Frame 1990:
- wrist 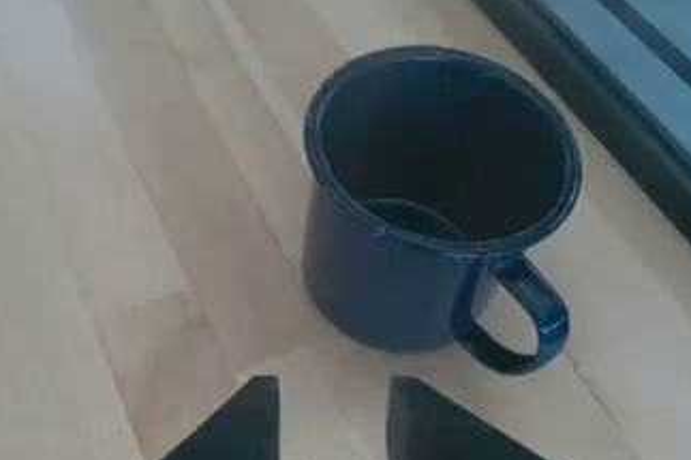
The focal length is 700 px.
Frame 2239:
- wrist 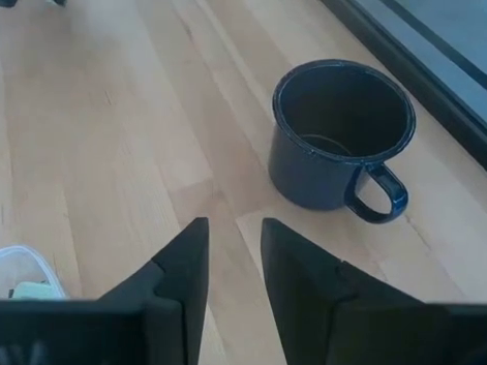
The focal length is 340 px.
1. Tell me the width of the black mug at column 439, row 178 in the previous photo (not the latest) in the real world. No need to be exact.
approximately 9 centimeters
